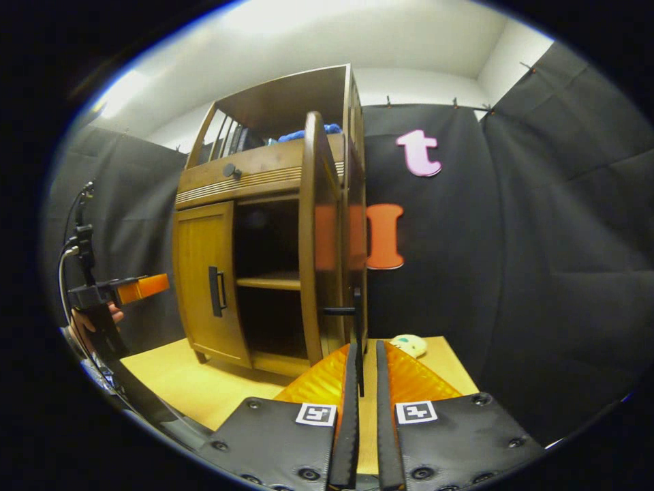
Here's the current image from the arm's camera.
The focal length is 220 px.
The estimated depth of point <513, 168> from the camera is 28 inches.
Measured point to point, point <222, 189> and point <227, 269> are 10 inches apart.
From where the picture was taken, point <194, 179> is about 23 inches away.
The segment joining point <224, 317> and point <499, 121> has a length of 64 inches.
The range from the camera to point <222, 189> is 22 inches.
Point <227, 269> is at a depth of 21 inches.
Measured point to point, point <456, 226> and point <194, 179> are 43 inches apart.
